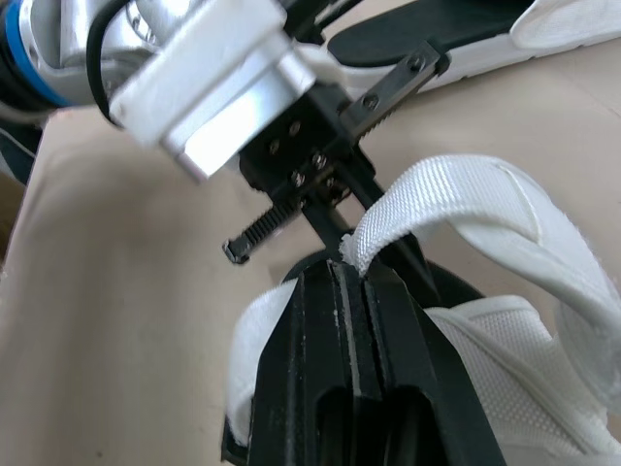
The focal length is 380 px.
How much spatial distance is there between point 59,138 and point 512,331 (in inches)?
13.58

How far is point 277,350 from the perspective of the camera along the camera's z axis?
0.063 meters

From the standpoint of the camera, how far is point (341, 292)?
73 millimetres

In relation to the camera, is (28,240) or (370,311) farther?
(28,240)

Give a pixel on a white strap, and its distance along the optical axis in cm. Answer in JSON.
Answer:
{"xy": [456, 194], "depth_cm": 7.7}

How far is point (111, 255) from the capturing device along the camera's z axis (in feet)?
0.707

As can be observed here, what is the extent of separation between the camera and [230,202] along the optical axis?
8.79 inches

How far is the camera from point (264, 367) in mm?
60

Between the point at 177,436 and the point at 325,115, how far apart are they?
0.136 meters

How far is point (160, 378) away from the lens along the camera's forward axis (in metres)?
0.166

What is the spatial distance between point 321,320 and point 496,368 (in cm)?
5.5

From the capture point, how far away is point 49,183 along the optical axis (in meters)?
0.269

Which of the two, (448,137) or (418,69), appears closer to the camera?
(418,69)

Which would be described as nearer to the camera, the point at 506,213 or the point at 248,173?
the point at 506,213

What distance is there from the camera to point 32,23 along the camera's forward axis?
0.166 metres

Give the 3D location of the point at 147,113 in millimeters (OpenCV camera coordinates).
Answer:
(-37, -27, 84)

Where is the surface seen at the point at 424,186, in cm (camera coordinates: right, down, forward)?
(2.4, -1.0, 8.2)

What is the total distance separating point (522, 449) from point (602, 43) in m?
0.287
